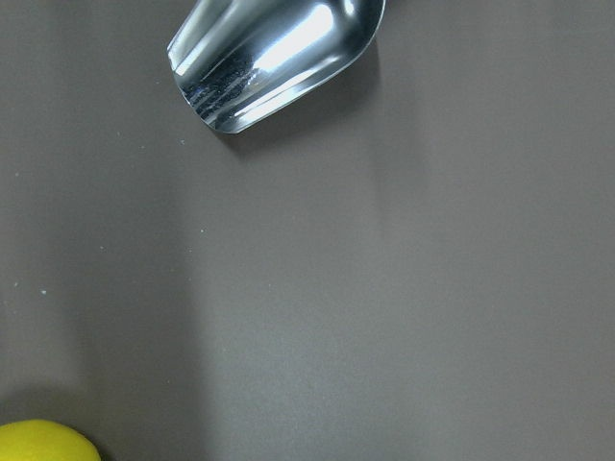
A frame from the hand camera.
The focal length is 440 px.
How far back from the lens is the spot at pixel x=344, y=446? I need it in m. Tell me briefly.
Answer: I'd say 0.329m.
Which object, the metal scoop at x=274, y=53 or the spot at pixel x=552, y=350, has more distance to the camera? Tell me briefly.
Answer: The spot at pixel x=552, y=350, I'd say.
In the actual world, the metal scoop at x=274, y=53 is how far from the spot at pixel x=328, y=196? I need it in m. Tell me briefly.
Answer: approx 0.101m
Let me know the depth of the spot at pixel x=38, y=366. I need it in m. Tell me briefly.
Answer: I'd say 0.315m.
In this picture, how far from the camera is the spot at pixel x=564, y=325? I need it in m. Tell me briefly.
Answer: Approximately 0.330m.
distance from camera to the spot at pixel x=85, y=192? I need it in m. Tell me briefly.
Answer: Approximately 0.307m.
